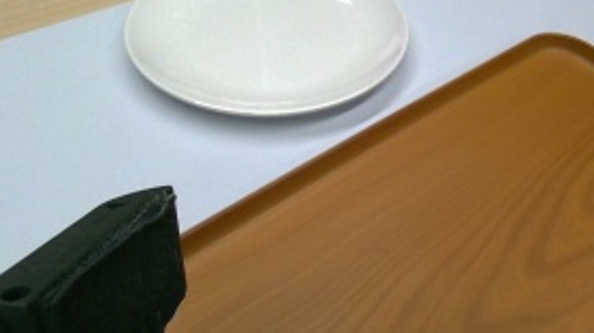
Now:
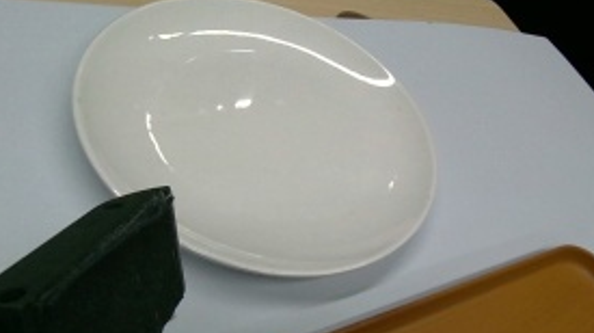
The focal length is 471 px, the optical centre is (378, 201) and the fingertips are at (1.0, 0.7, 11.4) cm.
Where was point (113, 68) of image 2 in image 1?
[148, 23]
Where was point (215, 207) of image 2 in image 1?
[248, 90]
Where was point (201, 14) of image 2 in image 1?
out of view
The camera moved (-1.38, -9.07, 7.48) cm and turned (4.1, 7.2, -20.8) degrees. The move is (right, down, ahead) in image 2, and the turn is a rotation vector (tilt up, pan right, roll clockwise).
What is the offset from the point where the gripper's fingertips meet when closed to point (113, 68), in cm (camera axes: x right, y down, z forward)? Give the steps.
In image 1: (148, 23)
Lens distortion: small
With the camera's turn undone = (148, 23) rotated by (-4.1, -7.2, 20.8) degrees = (157, -32)
Parallax in y = -32 - 68 = -100 px
Pixels from centre = -32 - 201 = -233 px
Depth = (focal length * move down - pixels from centre * move ahead) / parallax = (471 * (-9.07) - (-233) * 7.48) / (-100) = (-4271.97 - (-1742.84)) / (-100) = -2529.13 / (-100) = 25.3 cm
Right of the camera ~ -14.4 cm
Down from the camera ~ -7.2 cm
From the fingertips = (right, down, depth) - fingertips = (-14.4, -7.2, 25.3) - (1.0, 0.7, 11.4) = (-15.4, -7.9, 13.9) cm
If I closed now, would that point be between the fingertips? no
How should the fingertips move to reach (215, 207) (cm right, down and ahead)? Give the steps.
In image 1: (248, 90)
Lens distortion: small
With the camera's turn undone = (248, 90) rotated by (-4.1, -7.2, 20.8) degrees = (230, 71)
Parallax in y = 71 - 207 = -136 px
Pixels from centre = 71 - 201 = -130 px
Depth = (focal length * move down - pixels from centre * move ahead) / parallax = (471 * (-9.07) - (-130) * 7.48) / (-136) = (-4271.97 - (-972.4)) / (-136) = -3299.57 / (-136) = 24.3 cm
Right of the camera = (x - centre x) * depth / focal length = (215 - 378) * 24.3 / 471 = -8.4 cm
Down from the camera = (y - centre y) * depth / focal length = (207 - 201) * 24.3 / 471 = 0.3 cm
From the fingertips = (right, down, depth) - fingertips = (-8.4, 0.3, 24.3) - (1.0, 0.7, 11.4) = (-9.4, -0.4, 12.9) cm
If I closed now, would that point be between the fingertips? no
